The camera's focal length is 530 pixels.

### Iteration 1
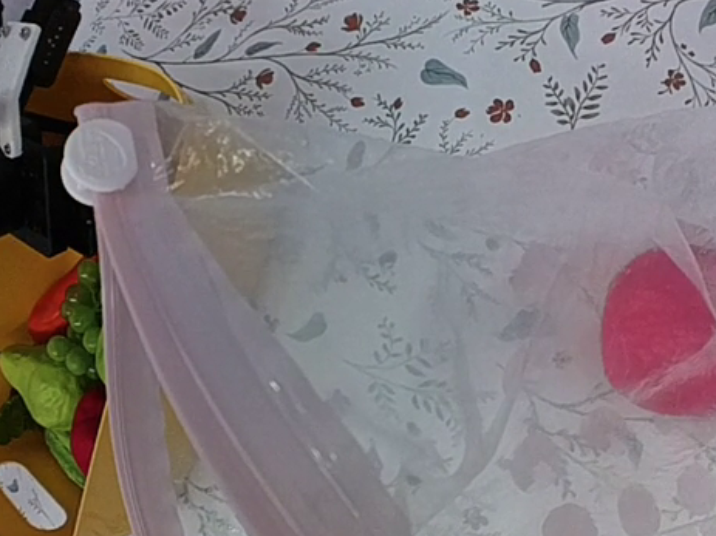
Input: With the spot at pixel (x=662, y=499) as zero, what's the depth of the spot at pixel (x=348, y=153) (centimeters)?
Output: Around 8.2 centimeters deeper.

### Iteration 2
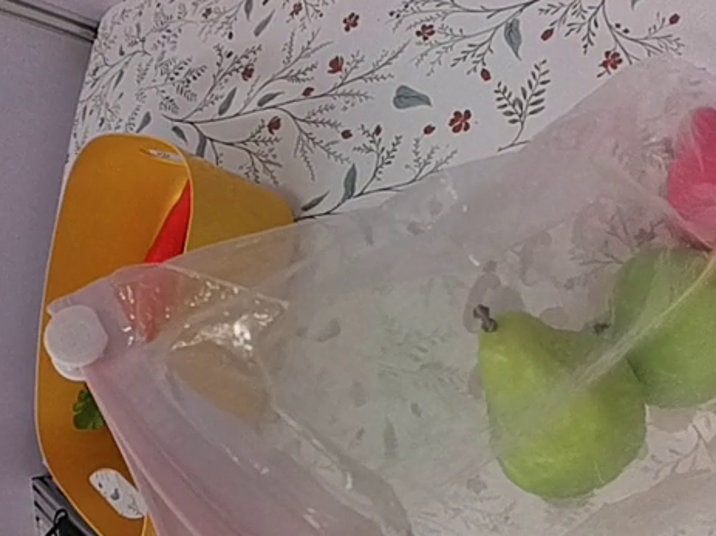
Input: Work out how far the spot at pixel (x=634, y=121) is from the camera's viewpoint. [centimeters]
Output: The spot at pixel (x=634, y=121) sits about 26.1 centimeters away.
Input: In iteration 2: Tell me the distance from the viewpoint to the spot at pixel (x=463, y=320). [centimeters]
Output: Approximately 26.5 centimeters.
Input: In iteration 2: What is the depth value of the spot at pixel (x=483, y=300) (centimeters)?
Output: 26.7 centimeters, roughly.
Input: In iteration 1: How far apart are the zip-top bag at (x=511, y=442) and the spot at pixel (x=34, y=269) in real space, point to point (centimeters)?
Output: I'd say 37.4 centimeters.
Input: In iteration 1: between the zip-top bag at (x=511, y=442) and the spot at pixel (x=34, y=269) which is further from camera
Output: The spot at pixel (x=34, y=269) is the more distant one.
